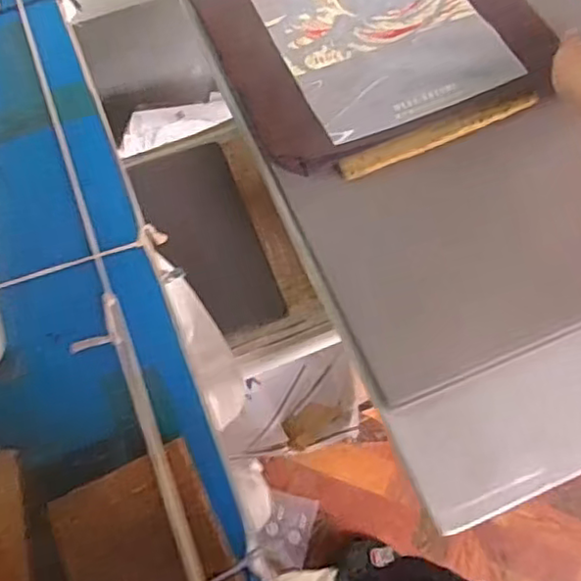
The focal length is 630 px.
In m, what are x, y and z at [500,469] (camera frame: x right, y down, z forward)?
(0.161, 0.137, 0.523)

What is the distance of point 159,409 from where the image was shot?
448 mm

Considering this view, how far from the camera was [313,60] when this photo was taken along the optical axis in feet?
1.99

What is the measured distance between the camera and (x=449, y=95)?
1.942 feet

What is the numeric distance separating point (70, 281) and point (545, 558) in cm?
125.4

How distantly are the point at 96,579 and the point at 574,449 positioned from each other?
364 mm

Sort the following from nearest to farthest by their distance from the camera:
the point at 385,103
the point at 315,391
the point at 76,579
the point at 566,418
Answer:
1. the point at 76,579
2. the point at 566,418
3. the point at 385,103
4. the point at 315,391

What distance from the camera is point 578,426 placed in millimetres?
529

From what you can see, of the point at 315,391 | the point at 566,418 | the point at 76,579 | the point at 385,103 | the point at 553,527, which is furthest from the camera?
the point at 553,527

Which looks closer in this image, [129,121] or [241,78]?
[241,78]

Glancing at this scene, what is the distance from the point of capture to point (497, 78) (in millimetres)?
596

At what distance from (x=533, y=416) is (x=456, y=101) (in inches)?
11.24

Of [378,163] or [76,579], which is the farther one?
[378,163]

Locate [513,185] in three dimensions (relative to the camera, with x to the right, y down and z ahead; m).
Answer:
(0.208, -0.100, 0.601)

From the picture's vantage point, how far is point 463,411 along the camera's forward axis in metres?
0.53

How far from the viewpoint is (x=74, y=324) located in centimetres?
46.5

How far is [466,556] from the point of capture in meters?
1.37

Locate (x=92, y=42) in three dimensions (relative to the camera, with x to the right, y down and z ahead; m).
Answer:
(-0.378, -0.474, 1.140)

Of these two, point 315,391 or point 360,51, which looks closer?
point 360,51

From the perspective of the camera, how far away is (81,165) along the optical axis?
1.693 ft

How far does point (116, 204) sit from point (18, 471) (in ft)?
0.70

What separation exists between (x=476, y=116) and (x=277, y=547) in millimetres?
1043

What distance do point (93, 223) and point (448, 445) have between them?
332mm
